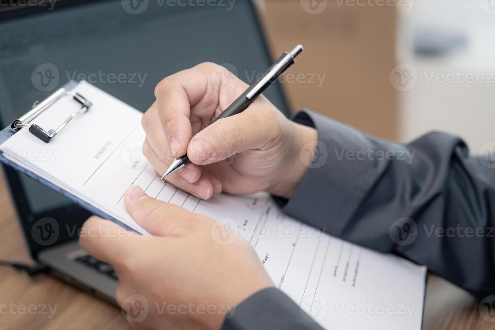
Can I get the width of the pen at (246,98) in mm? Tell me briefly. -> Somewhere near 9 millimeters.
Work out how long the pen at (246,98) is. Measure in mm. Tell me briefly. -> About 138 millimeters, I think.
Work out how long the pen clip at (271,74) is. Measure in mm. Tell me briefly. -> 44 millimeters, roughly.
